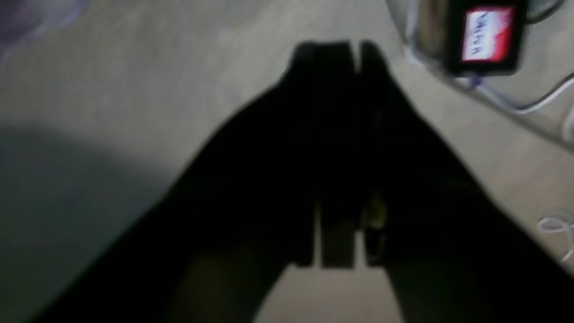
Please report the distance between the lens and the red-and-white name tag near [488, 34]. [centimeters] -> around 67.7 cm
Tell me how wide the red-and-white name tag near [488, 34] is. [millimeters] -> around 63 mm
